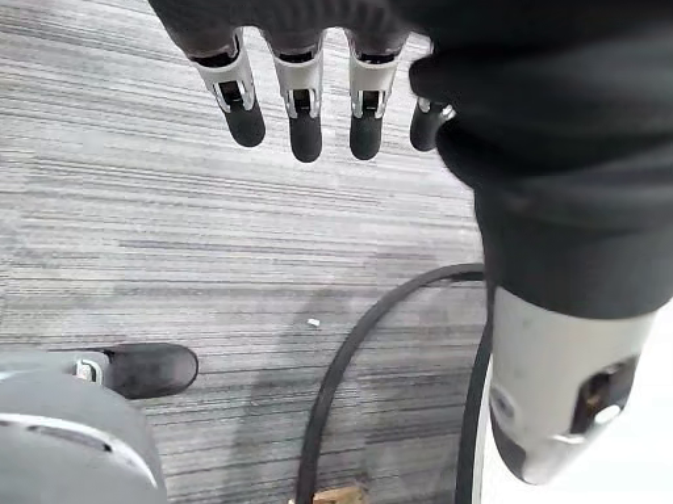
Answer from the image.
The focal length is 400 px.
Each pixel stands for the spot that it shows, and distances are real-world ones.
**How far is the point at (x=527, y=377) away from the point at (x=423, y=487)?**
around 0.665 meters

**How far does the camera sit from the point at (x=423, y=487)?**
around 0.641 meters

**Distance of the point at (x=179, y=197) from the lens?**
around 0.648 meters

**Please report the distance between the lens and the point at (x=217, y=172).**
around 0.686 meters

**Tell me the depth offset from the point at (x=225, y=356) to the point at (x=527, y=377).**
around -0.515 meters

